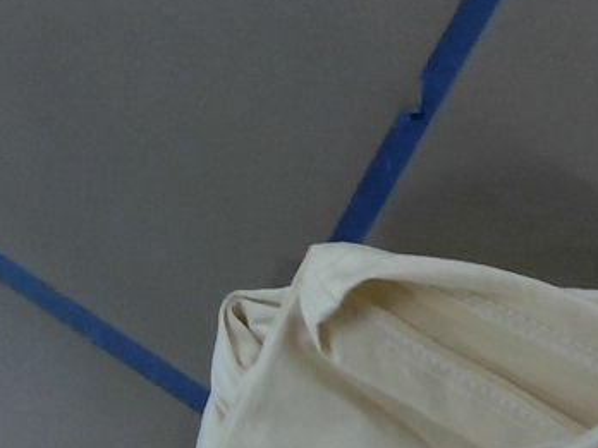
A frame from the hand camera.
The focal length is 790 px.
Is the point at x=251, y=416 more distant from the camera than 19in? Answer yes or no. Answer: no
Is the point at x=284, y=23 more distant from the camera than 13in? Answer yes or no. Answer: no
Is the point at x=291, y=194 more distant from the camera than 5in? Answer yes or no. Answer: yes
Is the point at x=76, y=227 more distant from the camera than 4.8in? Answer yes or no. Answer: yes
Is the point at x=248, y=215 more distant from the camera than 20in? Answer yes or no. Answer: no
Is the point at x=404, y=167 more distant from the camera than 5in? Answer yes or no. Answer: yes
